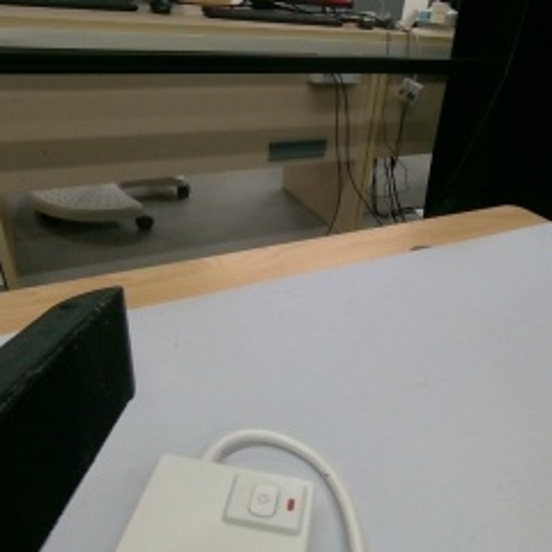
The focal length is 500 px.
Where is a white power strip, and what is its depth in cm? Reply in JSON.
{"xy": [215, 507], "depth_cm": 24.6}
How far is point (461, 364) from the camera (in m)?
0.397
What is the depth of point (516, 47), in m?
1.298
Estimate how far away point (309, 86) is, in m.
1.577
